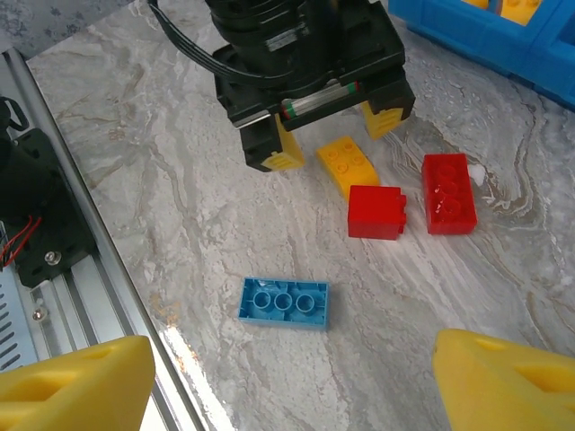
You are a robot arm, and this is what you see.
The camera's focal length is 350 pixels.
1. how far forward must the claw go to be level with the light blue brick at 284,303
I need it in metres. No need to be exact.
0.14 metres
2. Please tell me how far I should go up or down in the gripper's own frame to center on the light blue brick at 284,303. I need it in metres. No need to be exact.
0.10 metres down
